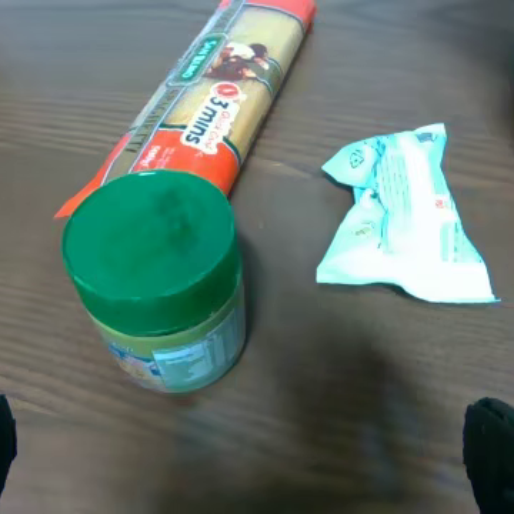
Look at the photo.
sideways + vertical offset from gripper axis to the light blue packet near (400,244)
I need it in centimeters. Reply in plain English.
Aligning the claw with the light blue packet near (400,244) in gripper coordinates takes 8 cm to the right and 2 cm down.
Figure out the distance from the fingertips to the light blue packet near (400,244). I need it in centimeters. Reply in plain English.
The light blue packet near (400,244) is located 16 cm from the end effector's fingertips.
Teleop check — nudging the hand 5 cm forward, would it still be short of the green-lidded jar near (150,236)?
Yes
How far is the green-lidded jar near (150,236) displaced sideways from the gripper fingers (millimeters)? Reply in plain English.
The horizontal offset in the image from the tool tip to the green-lidded jar near (150,236) is 31 mm to the left.
